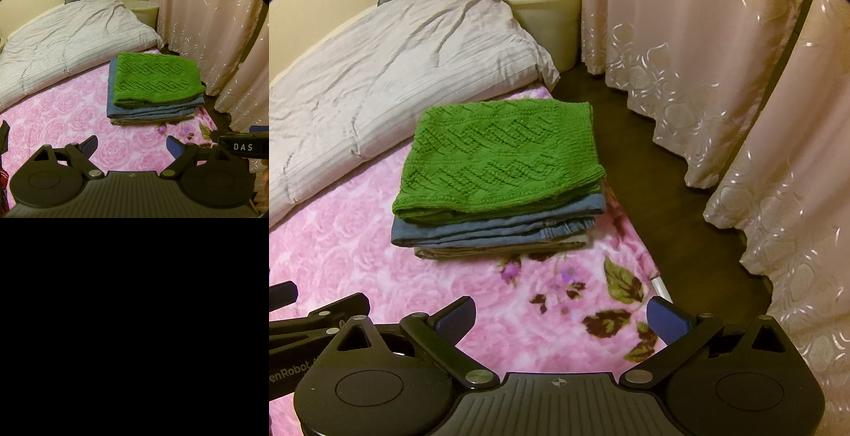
### How far is the surface at (x=184, y=114) to the olive garment near (x=151, y=120)? Answer in mm.
116 millimeters

### How much farther off is the pink rose-print blanket near (x=58, y=114) than the folded green knit sweater near (x=156, y=78)? Answer in mm.
108 millimeters

### Give me the depth of the surface at (x=73, y=154). Answer in mm.
77 millimeters

